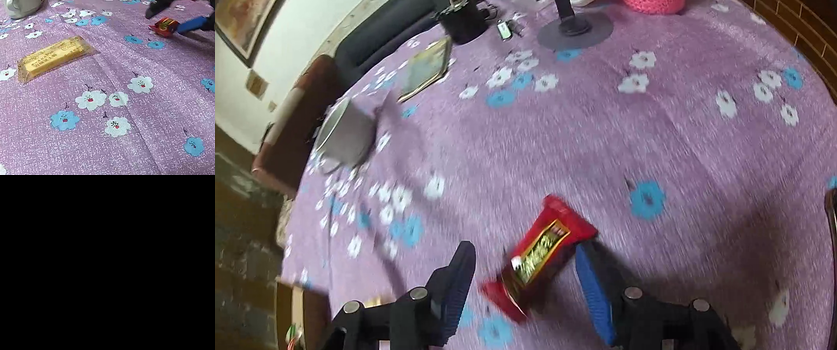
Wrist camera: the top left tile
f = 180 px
Comparing how far the spot at 170,138 and the yellow snack at 55,58 are from the camera, the farther is the yellow snack at 55,58.
Relative to the camera, the spot at 64,71 sits at a depth of 0.19m.
In this image, the depth of the spot at 117,122 is roughly 0.14m.
Along the camera's viewing axis, the spot at 57,68 is 0.19m out.
From the spot at 164,81 to the yellow snack at 55,58 it is 0.12m.
